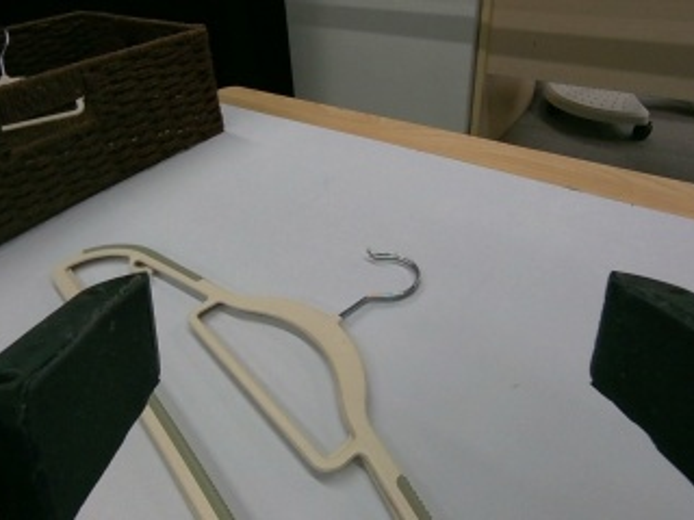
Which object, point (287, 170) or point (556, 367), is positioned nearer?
point (556, 367)

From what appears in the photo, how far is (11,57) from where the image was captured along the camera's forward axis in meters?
0.57

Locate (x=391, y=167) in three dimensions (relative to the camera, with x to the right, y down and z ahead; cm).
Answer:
(4.3, -9.1, 46.8)

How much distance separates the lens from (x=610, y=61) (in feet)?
4.11

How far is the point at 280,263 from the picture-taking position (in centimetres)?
36.5

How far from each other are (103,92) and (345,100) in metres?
1.40

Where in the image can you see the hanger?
(306, 326)

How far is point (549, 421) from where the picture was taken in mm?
250

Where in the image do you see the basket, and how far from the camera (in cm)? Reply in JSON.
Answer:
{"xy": [35, 163], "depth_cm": 40.6}

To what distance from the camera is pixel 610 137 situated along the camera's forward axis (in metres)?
1.71

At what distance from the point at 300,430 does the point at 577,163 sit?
15.62 inches

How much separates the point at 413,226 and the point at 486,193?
0.08 metres

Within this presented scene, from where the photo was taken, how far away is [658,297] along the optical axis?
3.18 inches

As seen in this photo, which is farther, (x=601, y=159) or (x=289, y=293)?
(x=601, y=159)

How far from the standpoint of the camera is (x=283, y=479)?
23.4cm

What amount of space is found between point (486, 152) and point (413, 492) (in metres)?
0.39

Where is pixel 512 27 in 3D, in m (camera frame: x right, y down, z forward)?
(0.469, -0.662, 1.345)

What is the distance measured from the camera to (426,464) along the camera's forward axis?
236 millimetres
